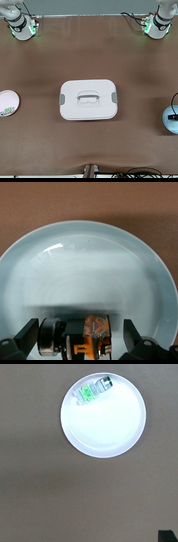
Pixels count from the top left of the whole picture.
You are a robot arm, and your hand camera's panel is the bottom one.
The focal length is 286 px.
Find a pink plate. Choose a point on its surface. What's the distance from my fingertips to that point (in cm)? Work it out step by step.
Where the fingertips would meet: at (74, 536), depth ≈ 16.4 cm
Pink plate: at (104, 418), depth ≈ 63.3 cm
Ahead = object depth − fingertip depth = 63.3 − 16.4 = 46.9 cm
Right of the fingertips ≈ 3.5 cm
Down from the fingertips ≈ -9.1 cm
Straight-line distance = √(ahead² + right² + down²) = √(46.9² + 3.5² + (-9.1)²) = 47.9 cm
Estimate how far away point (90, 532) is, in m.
0.669
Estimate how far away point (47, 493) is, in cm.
65.9
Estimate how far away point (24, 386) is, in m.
0.628
